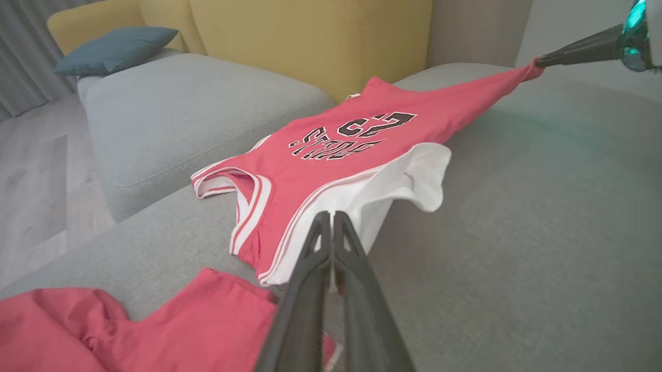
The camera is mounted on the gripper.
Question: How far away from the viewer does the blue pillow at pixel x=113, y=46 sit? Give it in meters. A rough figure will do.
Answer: about 1.18 meters

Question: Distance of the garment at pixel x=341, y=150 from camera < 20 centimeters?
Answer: no

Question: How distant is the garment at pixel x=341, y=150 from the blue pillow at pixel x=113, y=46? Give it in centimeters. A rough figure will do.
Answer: about 154 centimeters

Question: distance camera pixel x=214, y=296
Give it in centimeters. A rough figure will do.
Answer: about 20 centimeters

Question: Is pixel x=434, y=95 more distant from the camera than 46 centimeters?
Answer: no

